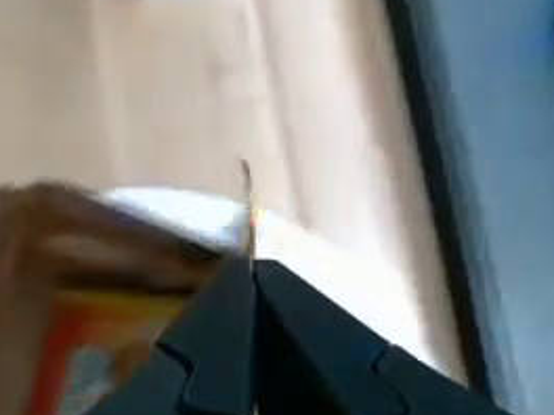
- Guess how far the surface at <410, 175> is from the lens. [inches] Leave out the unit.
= 14.6
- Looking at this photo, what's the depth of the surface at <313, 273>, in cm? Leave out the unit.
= 30.3
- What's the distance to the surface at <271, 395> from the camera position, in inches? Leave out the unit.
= 3.4
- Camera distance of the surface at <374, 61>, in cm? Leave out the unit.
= 36.9
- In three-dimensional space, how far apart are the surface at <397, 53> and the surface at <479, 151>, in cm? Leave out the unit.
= 187.6
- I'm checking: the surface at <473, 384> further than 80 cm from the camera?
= no
